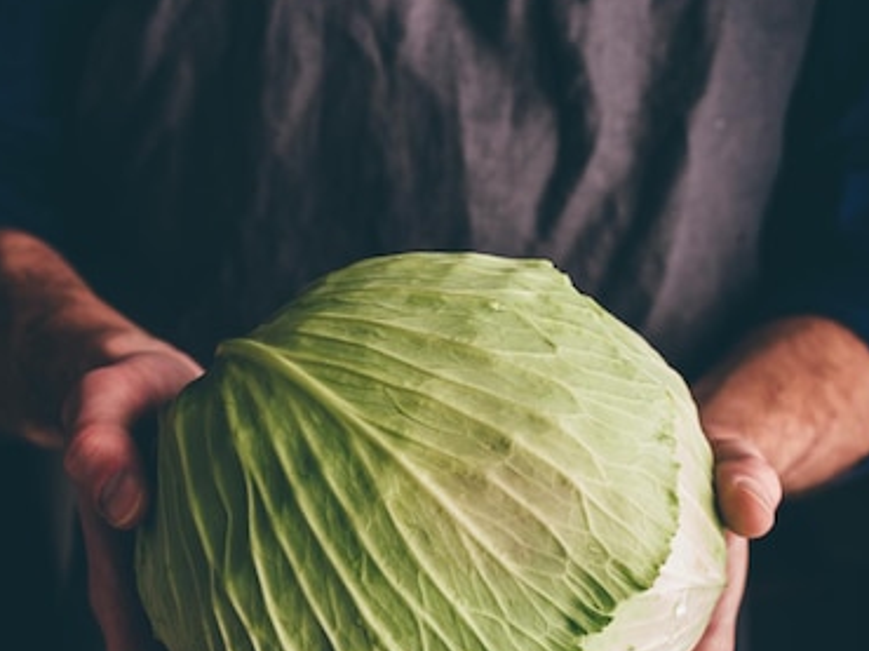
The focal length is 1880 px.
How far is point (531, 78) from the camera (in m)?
0.795
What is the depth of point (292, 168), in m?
0.810
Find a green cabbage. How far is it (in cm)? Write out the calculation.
Position in the image: (433, 534)
Endpoints: (146, 609), (710, 459)
Size in the image = √((710 − 146)² + (609 − 459)²) = 584 px
Actual size ≈ 20.0 cm
Depth = focal length × actual size / size in the image = 1880 × 20.0 / 584 = 64.4 cm
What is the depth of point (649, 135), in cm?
80.7
